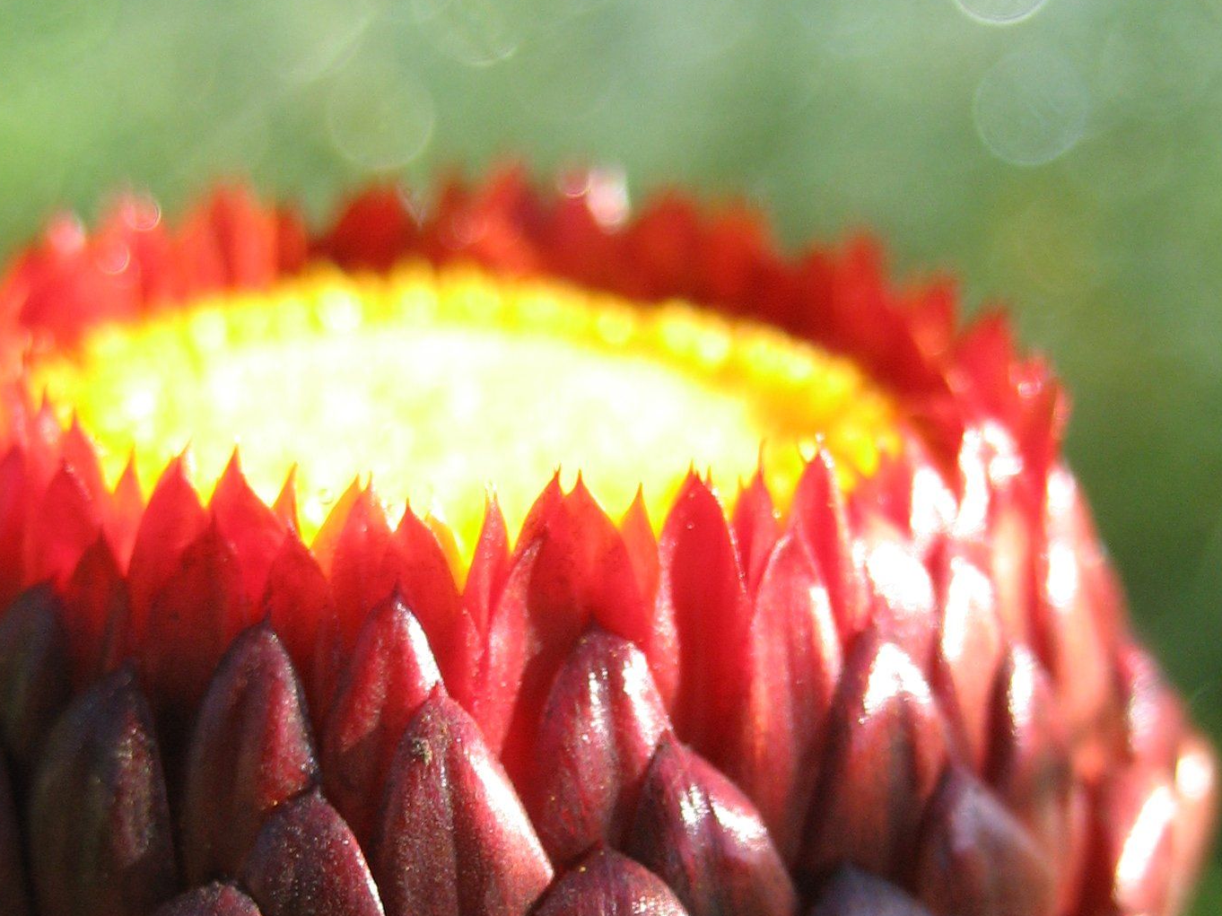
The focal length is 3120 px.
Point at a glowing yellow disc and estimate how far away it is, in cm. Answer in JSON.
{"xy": [461, 396], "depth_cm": 6.8}
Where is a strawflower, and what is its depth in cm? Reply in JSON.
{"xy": [494, 833], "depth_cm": 5.7}
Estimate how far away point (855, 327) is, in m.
0.074
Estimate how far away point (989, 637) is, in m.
0.062
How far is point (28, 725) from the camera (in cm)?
6.0
